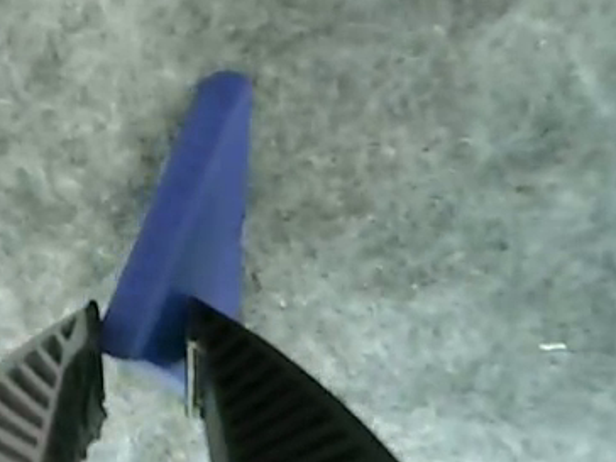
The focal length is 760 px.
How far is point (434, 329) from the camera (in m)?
0.144
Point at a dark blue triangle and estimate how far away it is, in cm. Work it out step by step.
Location: (207, 149)
Edges: (151, 362), (250, 121)
Span in the image = √((250 - 151)² + (362 - 121)²) = 261 px
True span ≈ 4.3 cm
Depth = focal length × true span / span in the image = 760 × 4.3 / 261 = 12.5 cm
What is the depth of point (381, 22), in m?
0.119
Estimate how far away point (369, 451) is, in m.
0.094
